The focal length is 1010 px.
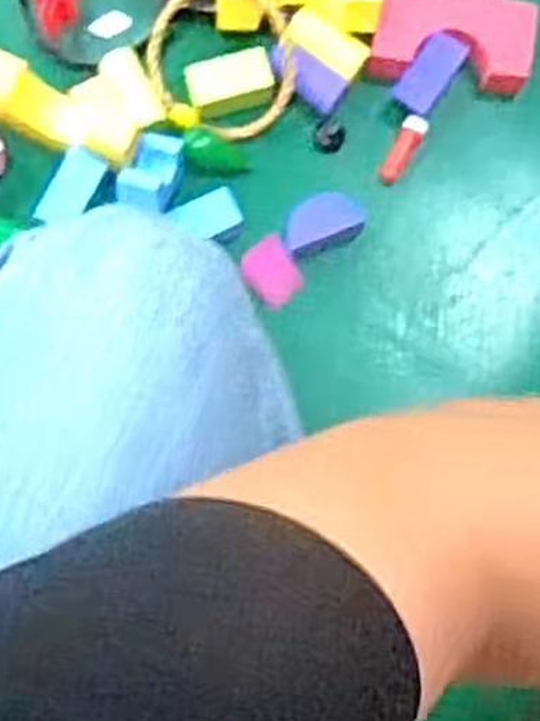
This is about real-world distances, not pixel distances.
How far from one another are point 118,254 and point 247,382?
7.2 cm

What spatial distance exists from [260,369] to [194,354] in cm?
3.7

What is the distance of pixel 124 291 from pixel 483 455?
20.1 centimetres

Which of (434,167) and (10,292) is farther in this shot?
(434,167)

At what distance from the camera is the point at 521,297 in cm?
93.2

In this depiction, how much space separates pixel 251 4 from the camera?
3.000ft

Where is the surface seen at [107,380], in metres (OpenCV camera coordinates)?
(-0.061, 0.008, 0.381)

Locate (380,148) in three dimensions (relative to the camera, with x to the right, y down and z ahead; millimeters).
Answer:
(100, -191, 943)

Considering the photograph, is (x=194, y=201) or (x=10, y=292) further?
(x=194, y=201)

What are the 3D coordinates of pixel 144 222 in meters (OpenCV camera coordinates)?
(-0.051, -0.056, 0.418)

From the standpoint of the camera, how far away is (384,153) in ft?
3.094

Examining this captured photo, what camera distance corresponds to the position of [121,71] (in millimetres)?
922

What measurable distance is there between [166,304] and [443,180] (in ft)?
1.996

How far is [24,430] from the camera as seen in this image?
0.378m

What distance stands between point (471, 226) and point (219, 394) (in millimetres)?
608

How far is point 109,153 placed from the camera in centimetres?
90.1

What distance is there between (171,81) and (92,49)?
78 millimetres

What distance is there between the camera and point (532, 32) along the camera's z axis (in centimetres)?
94.6

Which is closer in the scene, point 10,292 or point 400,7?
point 10,292

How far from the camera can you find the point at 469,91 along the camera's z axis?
0.948m

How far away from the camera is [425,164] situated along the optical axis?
3.105 ft
